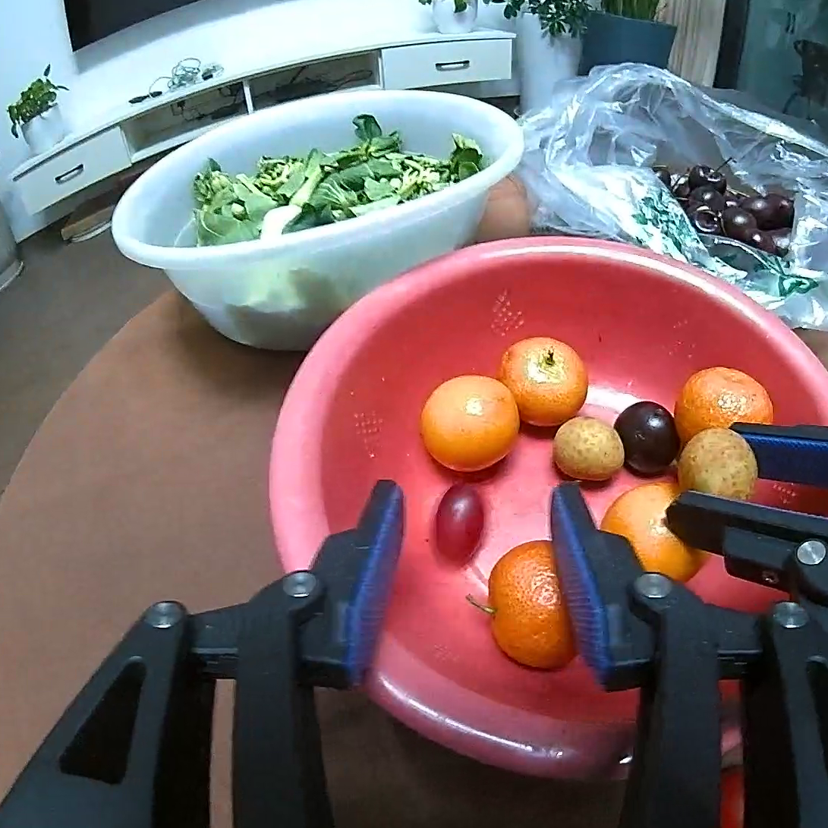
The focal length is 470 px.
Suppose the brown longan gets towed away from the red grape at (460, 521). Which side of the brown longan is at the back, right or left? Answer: left
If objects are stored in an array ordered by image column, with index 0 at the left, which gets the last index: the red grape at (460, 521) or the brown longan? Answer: the brown longan
